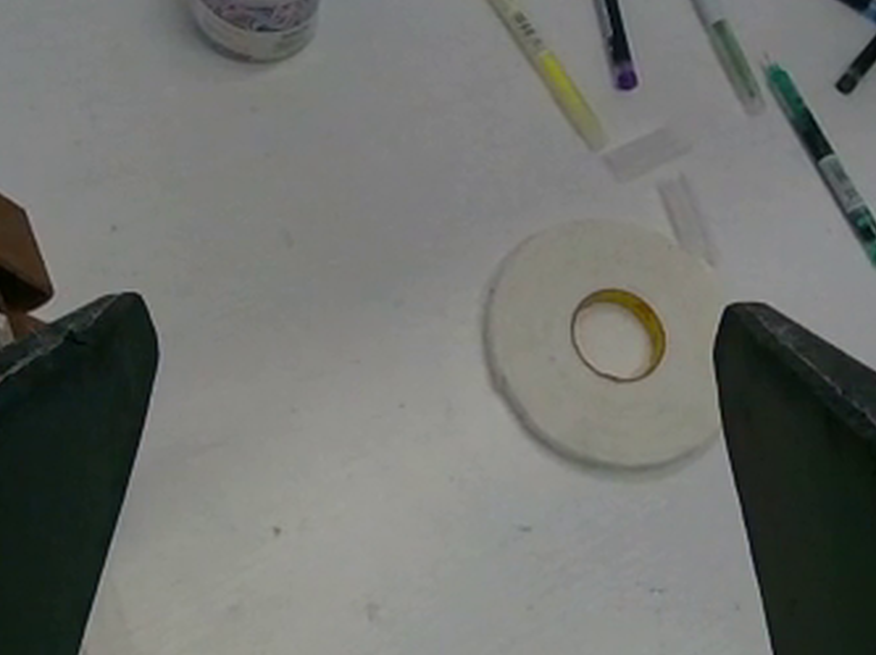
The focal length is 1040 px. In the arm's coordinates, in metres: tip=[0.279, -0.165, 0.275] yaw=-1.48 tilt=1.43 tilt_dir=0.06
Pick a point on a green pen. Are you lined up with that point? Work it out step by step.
Green pen: at (782, 85)
Going straight down, the gripper lands at: (278, 617)
Offset right in the picture ≈ 0.229 m
Offset up in the picture ≈ 0.266 m
Picture right, in the arm's axes = (cos(yaw), sin(yaw)) = (cos(-1.48), sin(-1.48)) = (0.091, -0.996)
Picture up, in the arm's axes = (-sin(yaw), cos(yaw)) = (0.996, 0.091)
Move = offset right · picture right + offset up · picture up = 0.229 · (0.091, -0.996) + 0.266 · (0.996, 0.091) = (0.286, -0.204) m
Goal = tip + move = (0.279, -0.165) + (0.286, -0.204) = (0.565, -0.369) m
Distance to move = √(0.286² + (-0.204)²) = 0.351 m
Lined up (within 0.02 m)? 0.351 ≥ 0.02, so no
